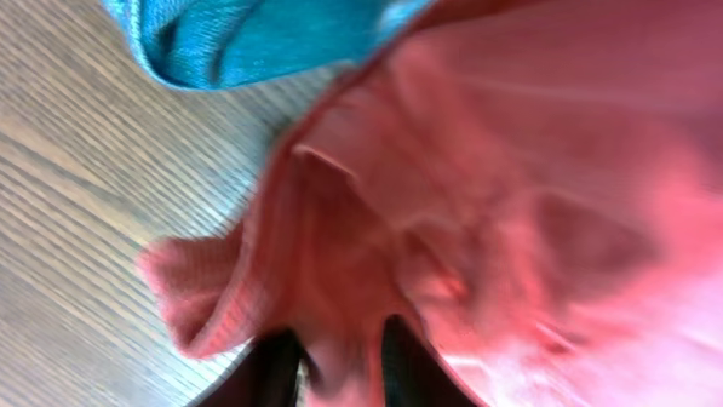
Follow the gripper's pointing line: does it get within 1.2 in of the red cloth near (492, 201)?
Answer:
no
